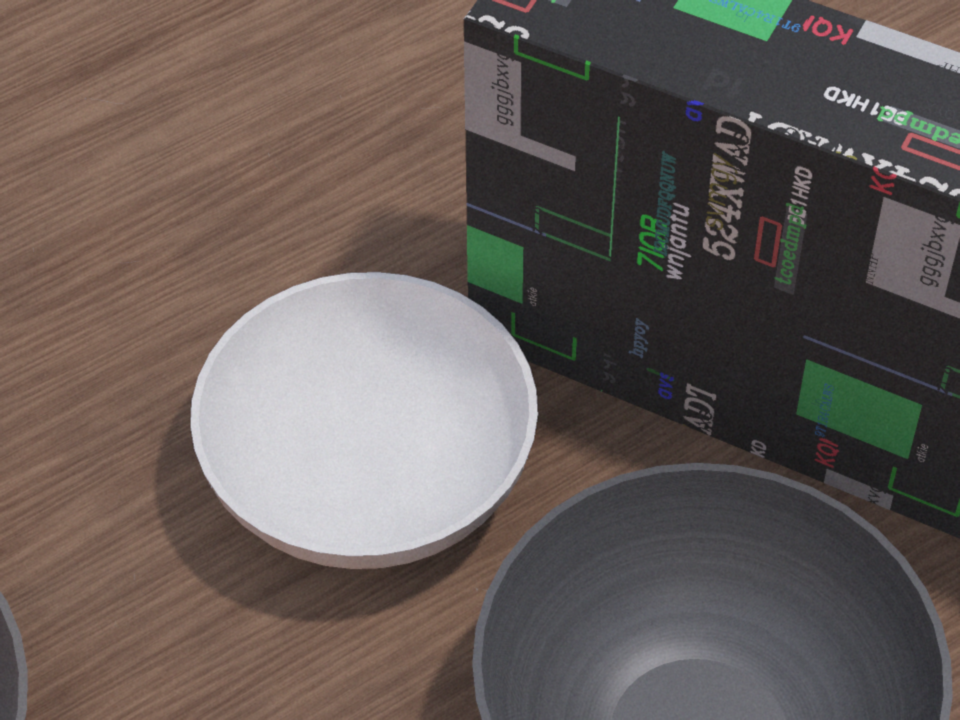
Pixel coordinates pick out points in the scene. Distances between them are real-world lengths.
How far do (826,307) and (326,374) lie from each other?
0.696ft

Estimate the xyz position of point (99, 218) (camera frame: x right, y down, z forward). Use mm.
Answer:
(-162, -60, 974)

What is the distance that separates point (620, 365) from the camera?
2.944 ft

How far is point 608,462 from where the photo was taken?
89.8 cm

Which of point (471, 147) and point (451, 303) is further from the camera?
point (451, 303)

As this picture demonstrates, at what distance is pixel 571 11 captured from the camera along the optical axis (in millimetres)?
788

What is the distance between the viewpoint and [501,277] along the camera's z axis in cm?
89.1

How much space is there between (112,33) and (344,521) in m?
0.29

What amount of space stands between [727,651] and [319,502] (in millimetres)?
167

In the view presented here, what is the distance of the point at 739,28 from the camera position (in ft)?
2.57

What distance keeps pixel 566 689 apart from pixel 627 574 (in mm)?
49

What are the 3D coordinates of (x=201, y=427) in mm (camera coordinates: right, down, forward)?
(-105, 25, 862)

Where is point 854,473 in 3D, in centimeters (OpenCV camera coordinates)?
(14.4, 4.4, 87.6)

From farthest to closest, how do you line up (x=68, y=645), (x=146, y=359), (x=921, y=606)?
(x=146, y=359) → (x=68, y=645) → (x=921, y=606)

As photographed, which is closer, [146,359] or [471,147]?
[471,147]

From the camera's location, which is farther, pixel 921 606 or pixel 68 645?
pixel 68 645

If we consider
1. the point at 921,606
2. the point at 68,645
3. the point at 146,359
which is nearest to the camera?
the point at 921,606

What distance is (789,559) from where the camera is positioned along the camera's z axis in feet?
2.74

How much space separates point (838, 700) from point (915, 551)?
0.08 metres

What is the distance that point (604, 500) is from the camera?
82.2 centimetres

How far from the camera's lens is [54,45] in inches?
40.72

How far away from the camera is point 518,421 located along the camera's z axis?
876 mm

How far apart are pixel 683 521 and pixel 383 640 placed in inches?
4.73
